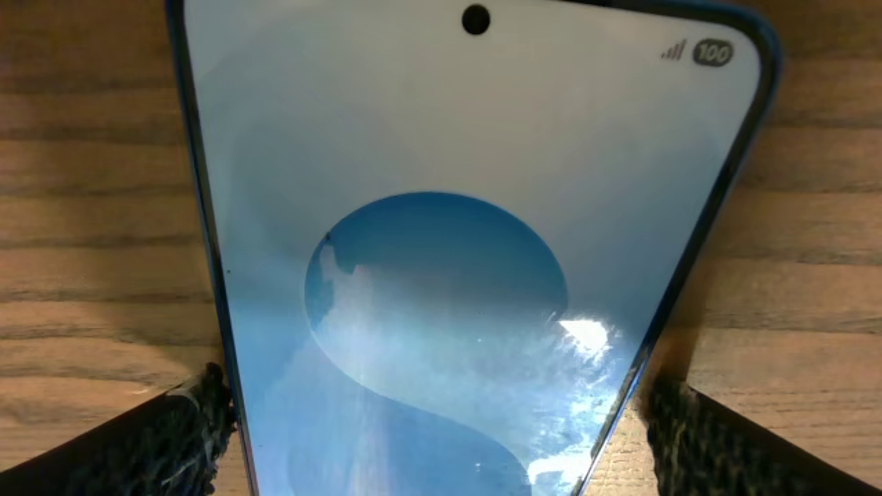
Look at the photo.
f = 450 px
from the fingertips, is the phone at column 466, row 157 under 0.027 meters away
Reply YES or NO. NO
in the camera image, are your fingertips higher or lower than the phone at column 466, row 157 lower
